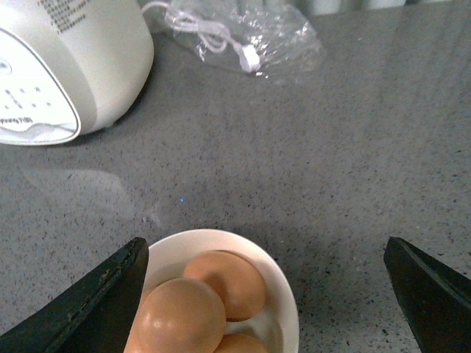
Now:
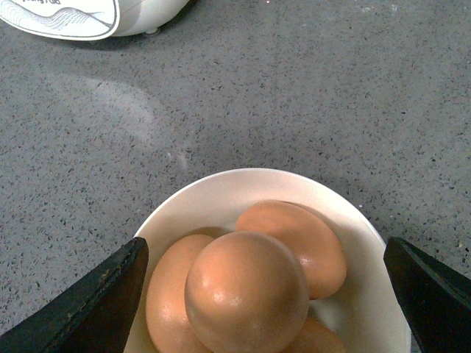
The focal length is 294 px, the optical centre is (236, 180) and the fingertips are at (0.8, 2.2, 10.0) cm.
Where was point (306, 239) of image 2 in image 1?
[231, 277]
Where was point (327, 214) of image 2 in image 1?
[249, 256]
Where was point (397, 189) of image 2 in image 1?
[307, 223]
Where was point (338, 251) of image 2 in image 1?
[257, 281]
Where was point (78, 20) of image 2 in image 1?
[47, 130]
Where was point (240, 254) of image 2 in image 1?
[172, 294]
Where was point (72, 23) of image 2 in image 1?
[43, 133]
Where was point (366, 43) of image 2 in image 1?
[277, 111]
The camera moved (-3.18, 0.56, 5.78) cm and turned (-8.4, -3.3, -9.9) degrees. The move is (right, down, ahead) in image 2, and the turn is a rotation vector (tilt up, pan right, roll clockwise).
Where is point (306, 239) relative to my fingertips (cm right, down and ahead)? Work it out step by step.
Same point in image 1: (231, 277)
Lens distortion: small
With the camera's turn undone = (231, 277) rotated by (8.4, 3.3, 9.9) degrees = (235, 230)
Parallax in x = 235 - 306 = -71 px
Pixels from centre = 235 - 236 = -1 px
Depth = (focal length * move right - pixels from centre * move ahead) / parallax = (294 * (-3.18) - (-1) * 5.78) / (-71) = (-934.92 - (-5.78)) / (-71) = -929.14 / (-71) = 13.1 cm
Right of the camera = (x - centre x) * depth / focal length = (306 - 236) * 13.1 / 294 = 3.1 cm
Down from the camera = (y - centre y) * depth / focal length = (239 - 180) * 13.1 / 294 = 2.6 cm
From the fingertips = (right, down, depth) - fingertips = (3.1, 2.6, 13.1) - (0.8, 2.2, 10.0) = (2.3, 0.4, 3.1) cm
Is that point where the fingertips would close? no
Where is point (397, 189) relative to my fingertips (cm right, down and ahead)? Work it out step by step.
Same point in image 1: (307, 223)
Lens distortion: small
With the camera's turn undone = (307, 223) rotated by (8.4, 3.3, 9.9) degrees = (319, 193)
Parallax in x = 319 - 397 = -78 px
Pixels from centre = 319 - 236 = 83 px
Depth = (focal length * move right - pixels from centre * move ahead) / parallax = (294 * (-3.18) - 83 * 5.78) / (-78) = (-934.92 - 479.74) / (-78) = -1414.66 / (-78) = 18.1 cm
Right of the camera = (x - centre x) * depth / focal length = (397 - 236) * 18.1 / 294 = 9.9 cm
Down from the camera = (y - centre y) * depth / focal length = (189 - 180) * 18.1 / 294 = 0.6 cm
From the fingertips = (right, down, depth) - fingertips = (9.9, 0.6, 18.1) - (0.8, 2.2, 10.0) = (9.1, -1.6, 8.1) cm
Is that point where the fingertips would close? no
